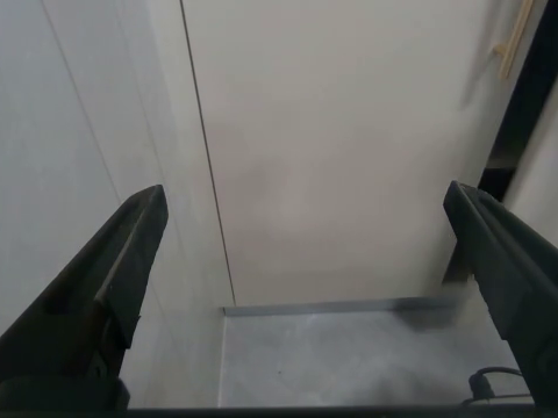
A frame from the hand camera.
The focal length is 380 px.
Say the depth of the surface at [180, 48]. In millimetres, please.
432 mm
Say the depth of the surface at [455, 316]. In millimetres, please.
779 mm
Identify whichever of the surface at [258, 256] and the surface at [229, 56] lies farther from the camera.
the surface at [258, 256]
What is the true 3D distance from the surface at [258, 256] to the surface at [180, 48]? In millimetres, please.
354 mm
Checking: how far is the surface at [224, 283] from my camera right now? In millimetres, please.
705 mm
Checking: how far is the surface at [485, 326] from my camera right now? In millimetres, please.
760 mm
